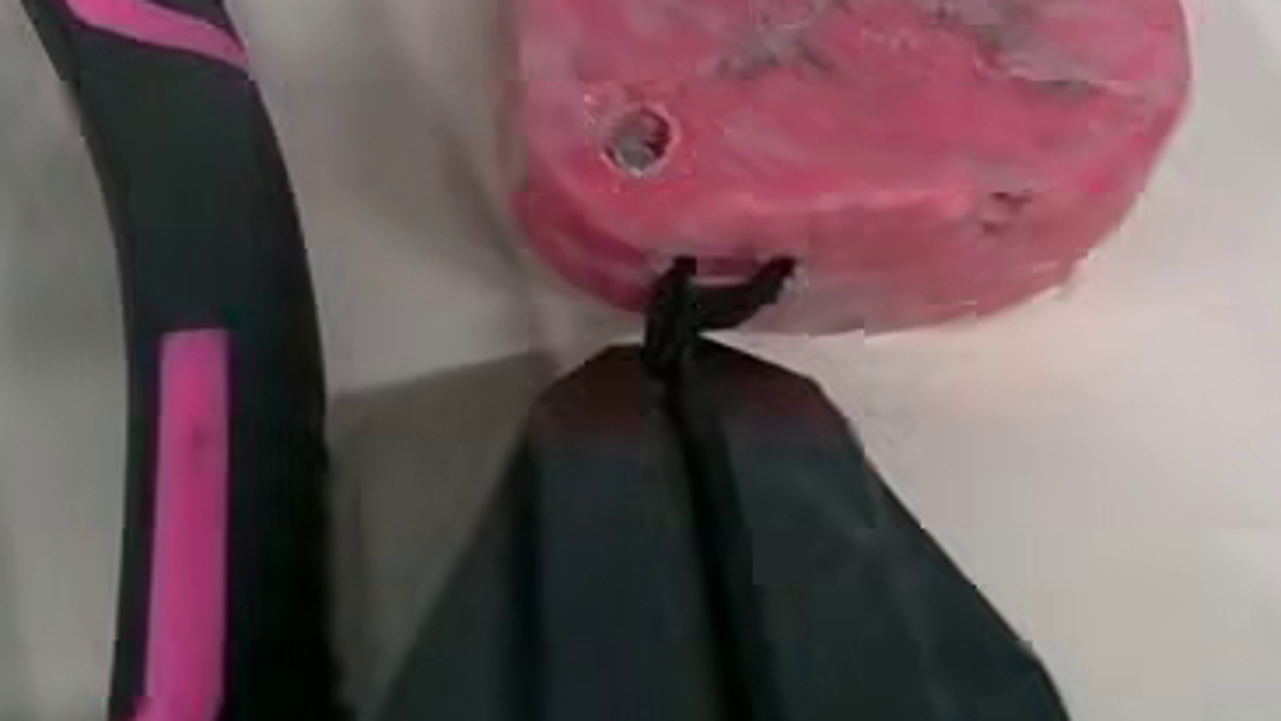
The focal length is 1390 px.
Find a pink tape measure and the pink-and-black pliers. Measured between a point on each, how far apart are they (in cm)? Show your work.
Pink tape measure: pixel (824, 43), depth ≈ 10.3 cm
Pink-and-black pliers: pixel (201, 250), depth ≈ 9.2 cm
Gap across the image ≈ 4.6 cm
Depth gap = 10.3 - 9.2 = 1.1 cm
Distance = √(gap across the image² + depth gap²) = √(4.6² + 1.1²) = 4.7 cm
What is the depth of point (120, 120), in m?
0.10
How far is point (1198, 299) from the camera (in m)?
0.11
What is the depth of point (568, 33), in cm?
10.1
